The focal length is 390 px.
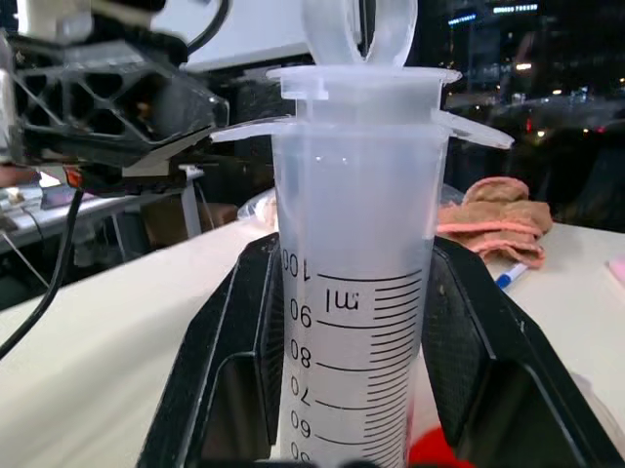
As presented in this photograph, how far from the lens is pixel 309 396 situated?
0.272 ft

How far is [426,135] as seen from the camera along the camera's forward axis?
6.7 centimetres

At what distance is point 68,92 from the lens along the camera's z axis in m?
0.087

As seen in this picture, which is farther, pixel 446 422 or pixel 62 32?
pixel 62 32

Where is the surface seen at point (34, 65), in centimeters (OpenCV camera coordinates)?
(-6.8, -4.3, 9.6)

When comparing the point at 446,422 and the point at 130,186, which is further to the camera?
the point at 130,186

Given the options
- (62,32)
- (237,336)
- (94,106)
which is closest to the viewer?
(237,336)

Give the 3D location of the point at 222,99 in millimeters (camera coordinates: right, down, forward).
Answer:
(-16, -25, 72)

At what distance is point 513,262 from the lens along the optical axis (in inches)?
19.20

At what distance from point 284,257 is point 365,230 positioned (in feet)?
0.061

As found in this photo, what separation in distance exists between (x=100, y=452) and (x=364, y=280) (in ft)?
1.095

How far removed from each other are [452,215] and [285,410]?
0.528m

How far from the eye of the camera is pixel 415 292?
0.252ft

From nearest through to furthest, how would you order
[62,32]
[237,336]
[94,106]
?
1. [237,336]
2. [94,106]
3. [62,32]

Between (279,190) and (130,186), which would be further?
(130,186)

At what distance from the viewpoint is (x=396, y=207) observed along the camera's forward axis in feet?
0.225

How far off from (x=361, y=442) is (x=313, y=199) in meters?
0.054

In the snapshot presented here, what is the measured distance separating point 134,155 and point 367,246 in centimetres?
5.4

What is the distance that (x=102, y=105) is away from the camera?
83mm

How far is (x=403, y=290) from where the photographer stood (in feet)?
0.245

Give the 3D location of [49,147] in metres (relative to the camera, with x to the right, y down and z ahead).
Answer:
(-0.068, -0.023, 0.102)

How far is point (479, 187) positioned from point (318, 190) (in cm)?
54.0

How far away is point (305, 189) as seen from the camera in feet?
0.233
